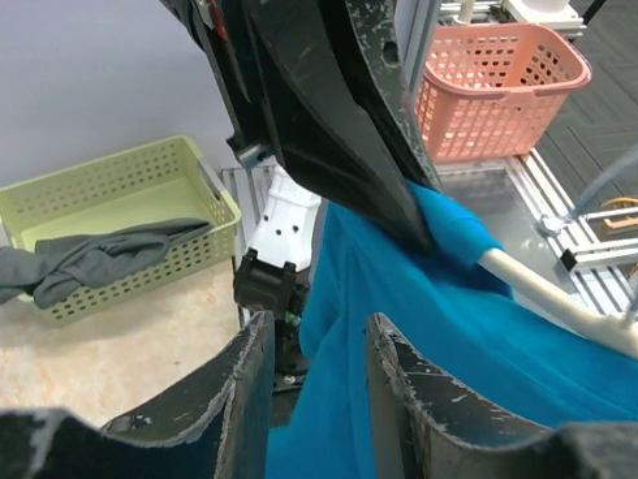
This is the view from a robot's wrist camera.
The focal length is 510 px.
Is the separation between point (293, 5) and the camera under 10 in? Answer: yes
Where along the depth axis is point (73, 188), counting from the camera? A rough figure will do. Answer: The depth of point (73, 188) is 30 in.
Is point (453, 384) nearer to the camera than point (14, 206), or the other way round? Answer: Out of point (14, 206) and point (453, 384), closest to the camera is point (453, 384).
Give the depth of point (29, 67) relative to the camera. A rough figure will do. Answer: Point (29, 67) sits 26 in from the camera.
